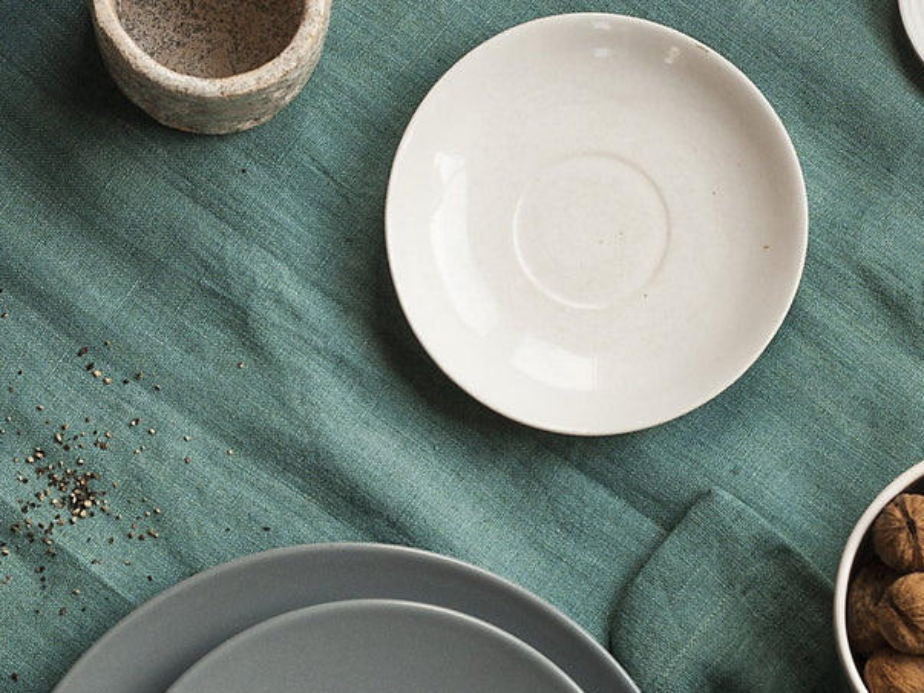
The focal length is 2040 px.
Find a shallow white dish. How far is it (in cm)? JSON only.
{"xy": [596, 223], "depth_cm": 76.1}
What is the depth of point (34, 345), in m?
0.76
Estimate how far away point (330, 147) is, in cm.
76.5
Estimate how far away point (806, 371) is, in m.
0.77
